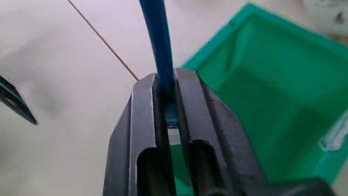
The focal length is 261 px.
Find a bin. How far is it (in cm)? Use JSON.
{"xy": [264, 92], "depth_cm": 24.5}
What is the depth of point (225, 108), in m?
0.071
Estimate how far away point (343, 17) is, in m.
0.221
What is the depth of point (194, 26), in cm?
33.2
